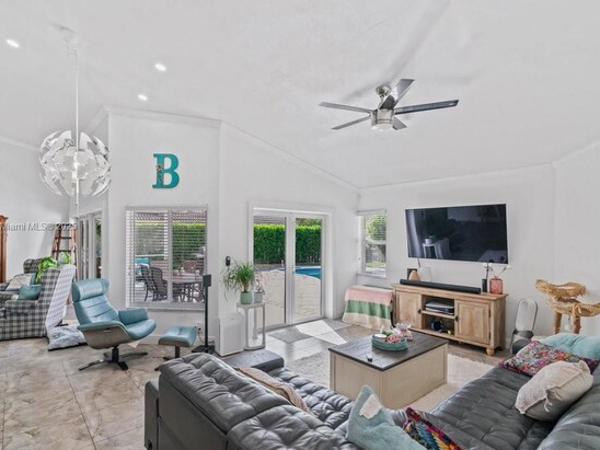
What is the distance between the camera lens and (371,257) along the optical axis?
21.3 ft

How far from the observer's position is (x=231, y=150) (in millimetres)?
4813

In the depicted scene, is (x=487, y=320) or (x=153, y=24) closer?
(x=153, y=24)

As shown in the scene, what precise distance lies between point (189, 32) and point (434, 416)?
135 inches

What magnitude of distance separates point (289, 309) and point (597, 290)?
407 centimetres

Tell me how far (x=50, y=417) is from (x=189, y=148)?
140 inches

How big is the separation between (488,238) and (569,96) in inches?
89.8

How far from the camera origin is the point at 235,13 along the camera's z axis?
2.48 metres

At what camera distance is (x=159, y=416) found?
6.86 ft

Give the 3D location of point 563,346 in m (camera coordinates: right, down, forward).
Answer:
(2.20, 1.02, 2.85)

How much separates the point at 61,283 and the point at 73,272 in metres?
0.39

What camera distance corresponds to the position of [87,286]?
410 cm

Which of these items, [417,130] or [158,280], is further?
[158,280]

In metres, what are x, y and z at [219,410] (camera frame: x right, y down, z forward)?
(-0.37, 0.85, 1.50)

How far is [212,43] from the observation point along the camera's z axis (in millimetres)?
2875

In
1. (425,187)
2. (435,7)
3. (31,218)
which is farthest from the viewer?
(31,218)

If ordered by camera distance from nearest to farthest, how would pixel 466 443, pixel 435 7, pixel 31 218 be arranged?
pixel 466 443 → pixel 435 7 → pixel 31 218

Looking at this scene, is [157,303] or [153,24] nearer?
[153,24]

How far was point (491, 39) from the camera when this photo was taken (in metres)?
2.39

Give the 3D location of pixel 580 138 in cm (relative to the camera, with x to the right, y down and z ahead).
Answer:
(295, -91, 360)

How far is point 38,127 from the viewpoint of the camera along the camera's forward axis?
20.6ft

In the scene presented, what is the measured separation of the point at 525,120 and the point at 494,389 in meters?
2.60

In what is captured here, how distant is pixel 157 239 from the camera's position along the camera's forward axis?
499 centimetres
